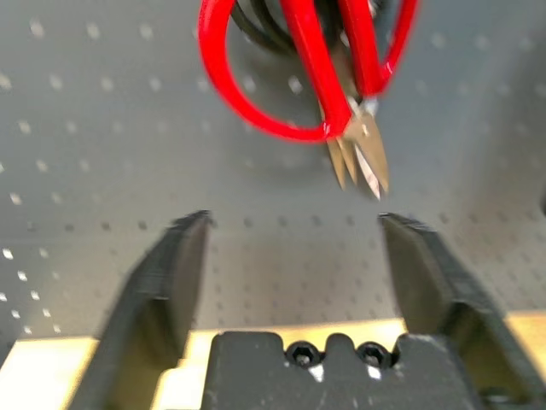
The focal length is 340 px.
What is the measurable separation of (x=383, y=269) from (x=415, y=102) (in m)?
0.14

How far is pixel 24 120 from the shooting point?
177 millimetres

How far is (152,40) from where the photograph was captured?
0.522 feet

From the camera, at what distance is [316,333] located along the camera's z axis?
0.32 meters

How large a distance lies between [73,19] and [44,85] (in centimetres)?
3.8

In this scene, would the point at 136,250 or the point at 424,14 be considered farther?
the point at 136,250

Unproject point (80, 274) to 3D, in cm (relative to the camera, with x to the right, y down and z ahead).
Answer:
(-14.1, 5.0, 24.8)

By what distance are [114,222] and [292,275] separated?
0.14 metres

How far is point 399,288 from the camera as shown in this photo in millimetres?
105

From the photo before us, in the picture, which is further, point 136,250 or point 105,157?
point 136,250

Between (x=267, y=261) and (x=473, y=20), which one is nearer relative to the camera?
(x=473, y=20)

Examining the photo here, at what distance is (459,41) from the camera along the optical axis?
0.555 feet

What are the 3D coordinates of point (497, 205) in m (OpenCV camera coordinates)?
(0.162, -0.001, 0.240)

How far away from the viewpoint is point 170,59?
16.4cm

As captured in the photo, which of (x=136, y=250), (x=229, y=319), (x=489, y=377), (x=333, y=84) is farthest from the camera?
(x=229, y=319)

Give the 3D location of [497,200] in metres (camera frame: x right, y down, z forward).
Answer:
(0.160, -0.004, 0.237)

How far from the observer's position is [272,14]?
0.14 metres

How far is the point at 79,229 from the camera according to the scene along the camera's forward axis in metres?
0.22

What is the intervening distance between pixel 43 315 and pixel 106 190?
0.477 feet

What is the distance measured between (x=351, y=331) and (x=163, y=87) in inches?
10.42

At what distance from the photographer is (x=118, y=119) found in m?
0.18

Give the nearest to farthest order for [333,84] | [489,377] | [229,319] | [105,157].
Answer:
[489,377], [333,84], [105,157], [229,319]

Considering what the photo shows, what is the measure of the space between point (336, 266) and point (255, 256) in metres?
0.07
